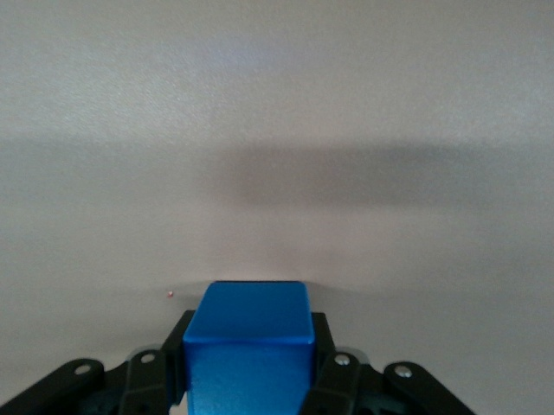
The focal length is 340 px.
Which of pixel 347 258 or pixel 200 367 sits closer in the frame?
pixel 200 367

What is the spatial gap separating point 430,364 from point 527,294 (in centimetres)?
6.2

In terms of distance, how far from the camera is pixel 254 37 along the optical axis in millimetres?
146

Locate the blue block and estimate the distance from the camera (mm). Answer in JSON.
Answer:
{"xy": [248, 350], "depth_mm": 124}

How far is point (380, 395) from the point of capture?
0.103 metres

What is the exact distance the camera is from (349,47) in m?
0.146

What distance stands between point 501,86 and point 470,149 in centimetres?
3.0

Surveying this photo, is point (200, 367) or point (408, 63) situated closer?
point (200, 367)

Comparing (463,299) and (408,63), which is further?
(463,299)

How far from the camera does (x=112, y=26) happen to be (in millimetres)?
145

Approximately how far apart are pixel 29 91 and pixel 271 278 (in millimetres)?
143

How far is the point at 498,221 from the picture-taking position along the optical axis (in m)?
0.163

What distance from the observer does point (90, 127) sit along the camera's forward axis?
155mm

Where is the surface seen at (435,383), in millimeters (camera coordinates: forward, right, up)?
(101, 48, -53)

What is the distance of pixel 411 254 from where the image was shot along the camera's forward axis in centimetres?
16.7

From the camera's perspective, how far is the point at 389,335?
177mm

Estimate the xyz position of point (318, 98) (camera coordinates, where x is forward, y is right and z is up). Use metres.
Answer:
(0.151, 0.018, 0.050)

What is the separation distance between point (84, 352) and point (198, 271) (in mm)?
82
